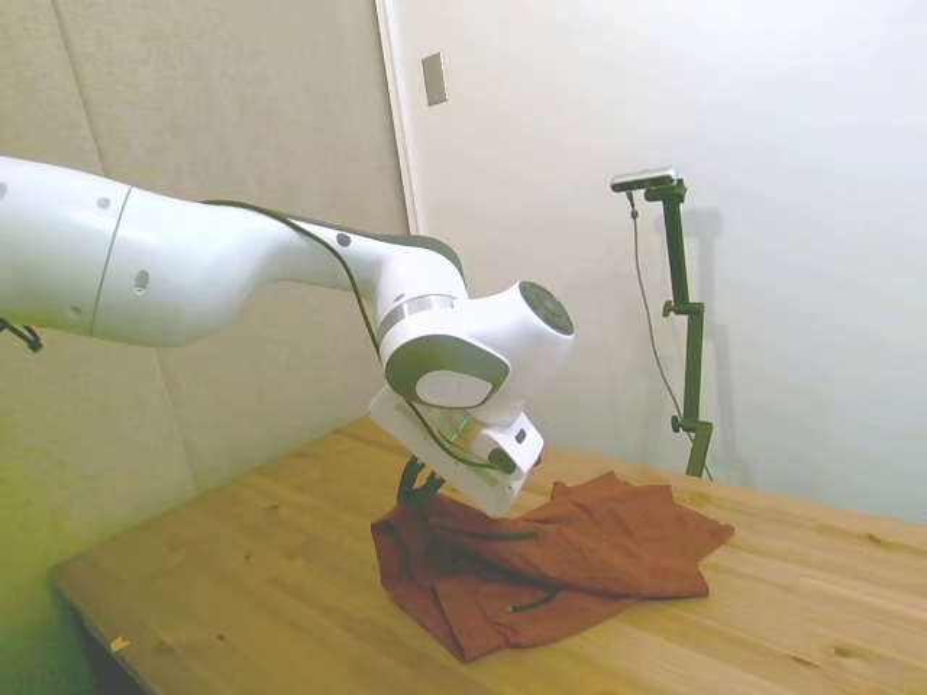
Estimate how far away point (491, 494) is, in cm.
63.3
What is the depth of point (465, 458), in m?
0.632
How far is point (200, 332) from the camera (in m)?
0.413
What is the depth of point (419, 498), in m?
0.697
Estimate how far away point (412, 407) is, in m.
0.638
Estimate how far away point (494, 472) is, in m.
0.618
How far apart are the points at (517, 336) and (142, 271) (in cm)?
29.2
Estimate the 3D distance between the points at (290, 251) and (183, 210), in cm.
11.1
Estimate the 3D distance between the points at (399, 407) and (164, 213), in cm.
33.4
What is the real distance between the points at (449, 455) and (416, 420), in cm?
5.4
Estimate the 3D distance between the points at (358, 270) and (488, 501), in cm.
29.3
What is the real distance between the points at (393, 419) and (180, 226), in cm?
33.5
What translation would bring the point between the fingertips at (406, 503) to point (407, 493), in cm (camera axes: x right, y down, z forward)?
0.4, -1.9, -2.5
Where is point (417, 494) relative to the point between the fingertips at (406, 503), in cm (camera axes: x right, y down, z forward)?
1.7, -1.9, -3.2
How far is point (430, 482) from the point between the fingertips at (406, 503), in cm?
7.2
